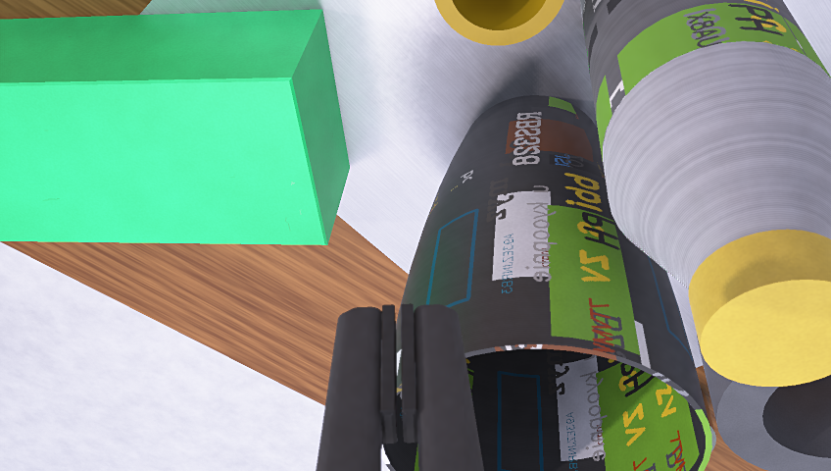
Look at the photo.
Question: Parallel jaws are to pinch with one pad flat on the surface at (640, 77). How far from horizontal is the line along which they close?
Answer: 1°

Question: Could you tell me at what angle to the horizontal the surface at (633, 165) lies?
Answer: 64°

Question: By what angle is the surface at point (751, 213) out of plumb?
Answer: 26°

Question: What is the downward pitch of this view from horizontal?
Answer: 48°

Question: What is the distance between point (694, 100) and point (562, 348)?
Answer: 61 mm

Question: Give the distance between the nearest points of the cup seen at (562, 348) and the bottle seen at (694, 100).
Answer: 9 mm

